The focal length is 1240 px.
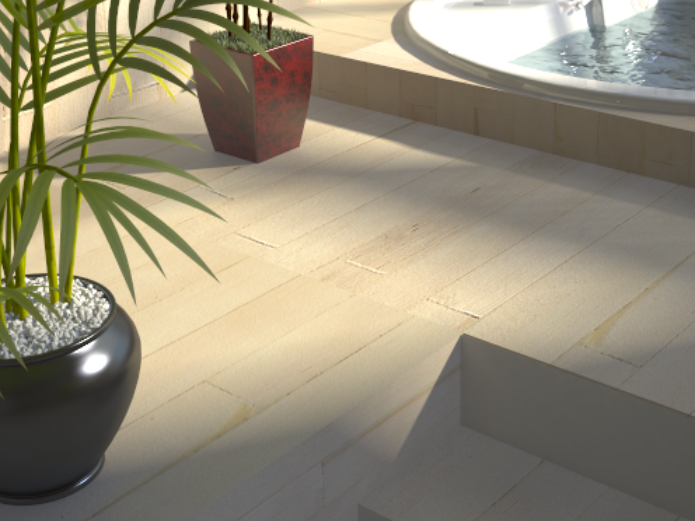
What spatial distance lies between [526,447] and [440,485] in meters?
0.17

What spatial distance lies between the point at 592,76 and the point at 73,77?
135 centimetres

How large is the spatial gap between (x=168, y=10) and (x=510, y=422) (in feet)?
5.37

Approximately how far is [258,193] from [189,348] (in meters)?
0.65

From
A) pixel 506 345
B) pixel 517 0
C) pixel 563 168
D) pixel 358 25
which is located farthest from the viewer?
pixel 517 0

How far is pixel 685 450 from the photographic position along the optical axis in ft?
6.08

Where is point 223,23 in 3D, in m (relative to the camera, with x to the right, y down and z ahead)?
(-0.15, -0.29, 1.49)

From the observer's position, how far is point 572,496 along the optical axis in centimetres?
195

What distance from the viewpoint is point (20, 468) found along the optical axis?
1613mm

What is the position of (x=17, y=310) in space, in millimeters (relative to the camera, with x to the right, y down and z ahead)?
(-435, 64, 1662)

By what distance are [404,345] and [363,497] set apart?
25 cm

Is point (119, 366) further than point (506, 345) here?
No

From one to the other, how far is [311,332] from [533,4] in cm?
182

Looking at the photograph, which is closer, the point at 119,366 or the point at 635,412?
the point at 119,366

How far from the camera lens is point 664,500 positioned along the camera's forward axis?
1.91 m

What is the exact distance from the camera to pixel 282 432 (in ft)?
5.99

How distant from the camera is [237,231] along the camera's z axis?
246 centimetres

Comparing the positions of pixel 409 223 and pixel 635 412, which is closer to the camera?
pixel 635 412

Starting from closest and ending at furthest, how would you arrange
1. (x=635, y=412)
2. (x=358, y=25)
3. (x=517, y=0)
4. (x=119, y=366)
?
(x=119, y=366), (x=635, y=412), (x=358, y=25), (x=517, y=0)

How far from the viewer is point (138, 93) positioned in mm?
3204

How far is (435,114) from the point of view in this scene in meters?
2.99

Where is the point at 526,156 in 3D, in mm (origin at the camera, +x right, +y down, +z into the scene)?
(405, -236, 2799)

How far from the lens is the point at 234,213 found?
8.35 feet
